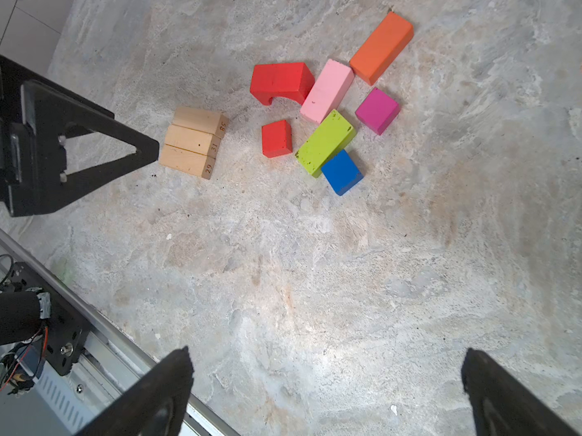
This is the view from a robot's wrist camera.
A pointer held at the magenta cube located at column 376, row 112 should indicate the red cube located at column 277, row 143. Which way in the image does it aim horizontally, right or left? left
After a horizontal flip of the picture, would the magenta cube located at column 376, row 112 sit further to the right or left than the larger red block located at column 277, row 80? left
